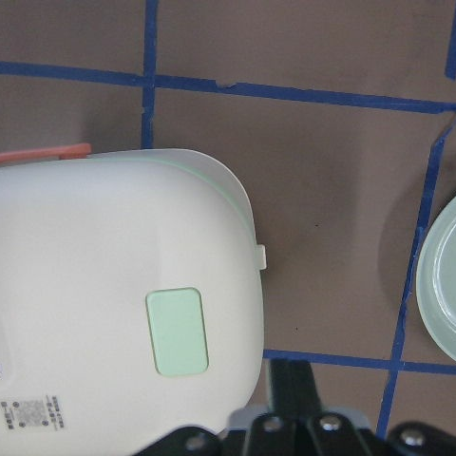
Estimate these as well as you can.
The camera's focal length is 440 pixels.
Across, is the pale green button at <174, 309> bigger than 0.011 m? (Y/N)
Y.
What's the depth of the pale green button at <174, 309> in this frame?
20.8 cm.
